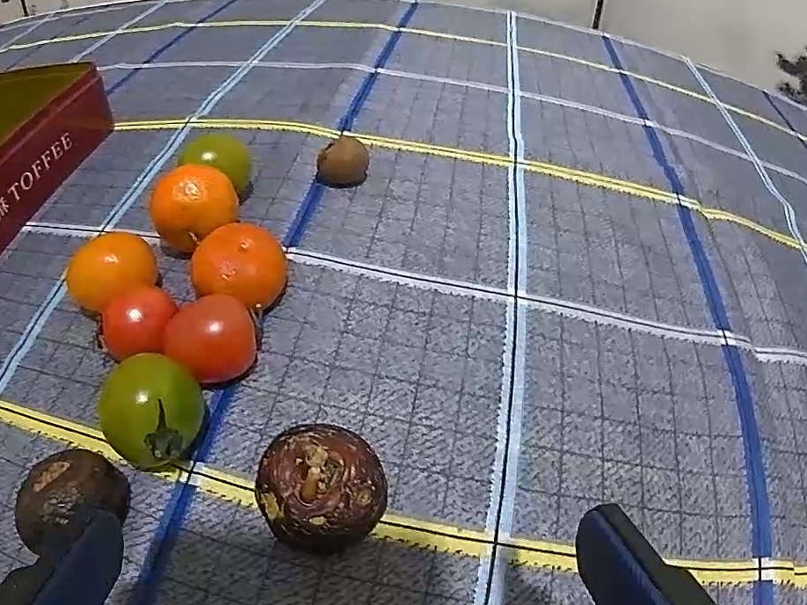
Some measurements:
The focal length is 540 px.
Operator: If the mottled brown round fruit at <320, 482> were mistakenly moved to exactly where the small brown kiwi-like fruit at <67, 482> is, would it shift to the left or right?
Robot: Left
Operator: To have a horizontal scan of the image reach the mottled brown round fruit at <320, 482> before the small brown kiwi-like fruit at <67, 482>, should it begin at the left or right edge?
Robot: Right
